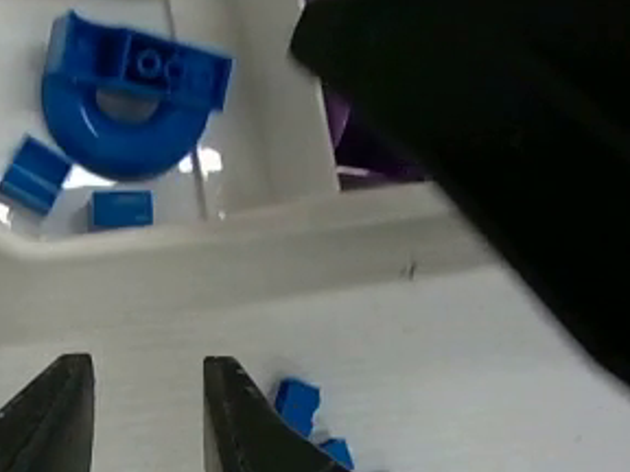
Report the depth value at the point at x=539, y=116.
(A) 21.0 centimetres
(B) 12.4 centimetres
(C) 7.3 centimetres
(D) 4.3 centimetres
Answer:
(B) 12.4 centimetres
Report the depth value at the point at x=523, y=451.
(A) 17.2 centimetres
(B) 79.6 centimetres
(C) 47.8 centimetres
(D) 28.7 centimetres
Answer:
(D) 28.7 centimetres
Report the depth value at the point at x=403, y=237.
(A) 8.0 centimetres
(B) 28.1 centimetres
(C) 52.7 centimetres
(D) 15.0 centimetres
Answer:
(B) 28.1 centimetres
Report the depth value at the point at x=561, y=16.
(A) 5.8 centimetres
(B) 2.8 centimetres
(C) 12.0 centimetres
Answer:
(C) 12.0 centimetres
Report the depth value at the point at x=379, y=22.
(A) 21.8 centimetres
(B) 13.6 centimetres
Answer:
(B) 13.6 centimetres
Report the depth value at the point at x=95, y=22.
(A) 13.3 centimetres
(B) 22.7 centimetres
Answer:
(B) 22.7 centimetres
